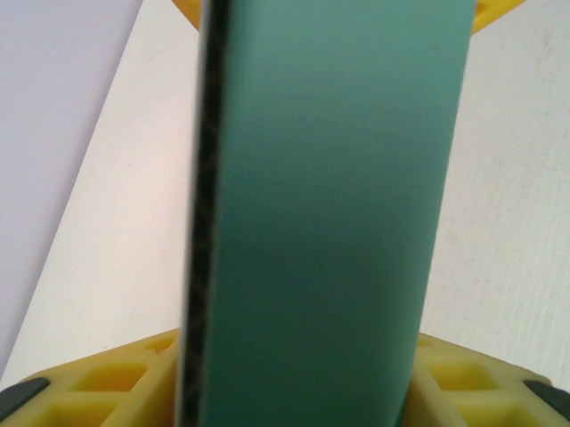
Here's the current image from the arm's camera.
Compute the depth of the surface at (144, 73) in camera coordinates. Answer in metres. The surface at (144, 73) sits about 0.43 metres away.
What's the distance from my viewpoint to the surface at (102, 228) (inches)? About 16 inches.
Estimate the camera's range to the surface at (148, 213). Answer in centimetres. About 36 centimetres.
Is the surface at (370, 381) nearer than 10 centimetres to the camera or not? yes
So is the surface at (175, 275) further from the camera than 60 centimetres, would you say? no
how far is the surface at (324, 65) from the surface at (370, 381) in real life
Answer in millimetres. 55 millimetres
